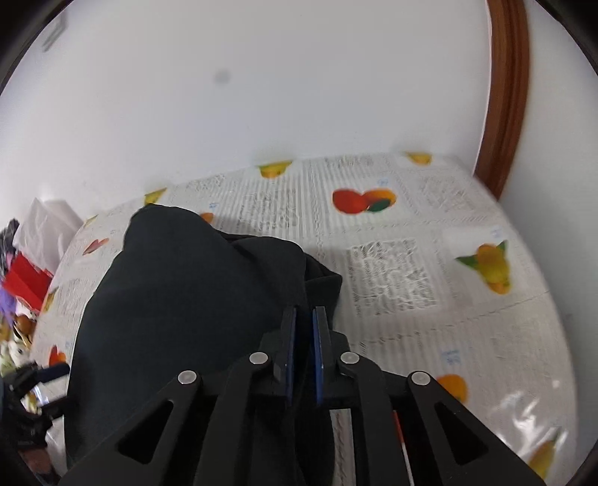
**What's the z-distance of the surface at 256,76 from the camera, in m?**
Maybe 0.267 m.

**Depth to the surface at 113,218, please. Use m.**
Maybe 0.376 m.

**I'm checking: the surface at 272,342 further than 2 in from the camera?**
yep

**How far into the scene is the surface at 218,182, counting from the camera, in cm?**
Around 37.2 cm.

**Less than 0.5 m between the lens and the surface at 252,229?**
yep

